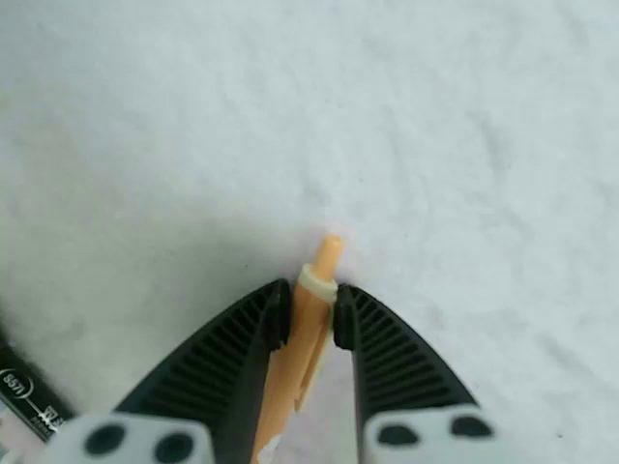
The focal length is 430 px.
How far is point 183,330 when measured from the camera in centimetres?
15.6

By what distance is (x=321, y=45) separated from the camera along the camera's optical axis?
0.119m

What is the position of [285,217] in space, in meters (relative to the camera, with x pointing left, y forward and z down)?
(0.011, 0.139, -0.005)

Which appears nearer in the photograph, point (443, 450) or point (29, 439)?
point (443, 450)

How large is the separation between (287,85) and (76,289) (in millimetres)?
102

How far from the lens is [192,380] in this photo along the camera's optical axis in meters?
0.093

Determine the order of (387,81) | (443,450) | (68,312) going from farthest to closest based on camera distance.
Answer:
(68,312) > (387,81) > (443,450)

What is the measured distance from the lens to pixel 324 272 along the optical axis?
14.0cm

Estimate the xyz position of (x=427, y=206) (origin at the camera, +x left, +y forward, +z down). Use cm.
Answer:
(-3.3, 13.5, -0.8)

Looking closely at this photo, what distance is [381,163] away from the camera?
0.131 meters

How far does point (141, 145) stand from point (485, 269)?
4.50 inches

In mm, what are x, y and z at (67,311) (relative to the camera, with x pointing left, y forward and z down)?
(90, 157, 28)

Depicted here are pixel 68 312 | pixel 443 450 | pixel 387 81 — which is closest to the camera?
pixel 443 450

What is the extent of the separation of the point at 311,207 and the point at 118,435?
3.22 inches

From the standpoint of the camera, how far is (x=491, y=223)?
0.135 m

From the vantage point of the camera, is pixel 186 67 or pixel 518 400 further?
pixel 518 400

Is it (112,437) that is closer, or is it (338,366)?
(112,437)

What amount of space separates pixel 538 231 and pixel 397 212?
0.043 meters

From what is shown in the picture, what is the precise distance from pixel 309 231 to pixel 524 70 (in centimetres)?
7.6

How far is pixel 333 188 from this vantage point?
134 millimetres

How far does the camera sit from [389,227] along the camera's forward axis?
13.8cm

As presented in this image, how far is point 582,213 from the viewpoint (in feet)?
0.432

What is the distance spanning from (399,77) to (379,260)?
0.056 metres
